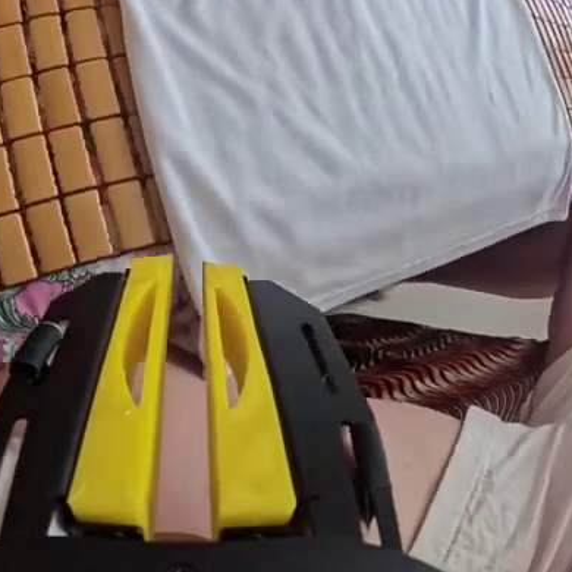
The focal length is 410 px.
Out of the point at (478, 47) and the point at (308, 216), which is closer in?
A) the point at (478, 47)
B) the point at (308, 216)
B
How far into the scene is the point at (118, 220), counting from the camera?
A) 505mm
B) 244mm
B
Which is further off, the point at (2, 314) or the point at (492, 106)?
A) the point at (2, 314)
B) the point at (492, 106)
B
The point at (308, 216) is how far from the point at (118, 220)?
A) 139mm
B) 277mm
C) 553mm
A
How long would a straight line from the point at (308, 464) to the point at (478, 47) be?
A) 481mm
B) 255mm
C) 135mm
A
